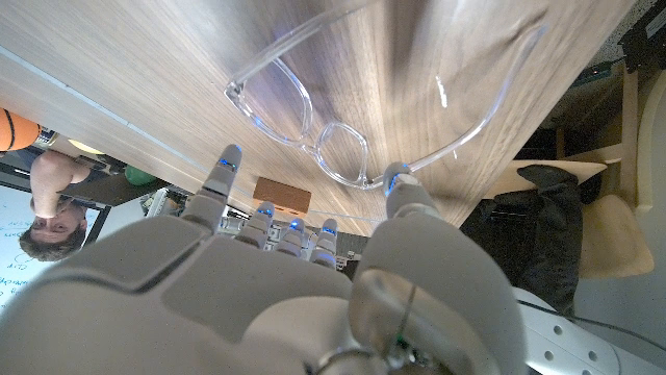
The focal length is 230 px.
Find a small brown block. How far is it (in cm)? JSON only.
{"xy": [289, 198], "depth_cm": 41.3}
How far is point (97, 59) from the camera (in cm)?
20.7
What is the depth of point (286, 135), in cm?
25.6
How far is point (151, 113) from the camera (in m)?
0.278
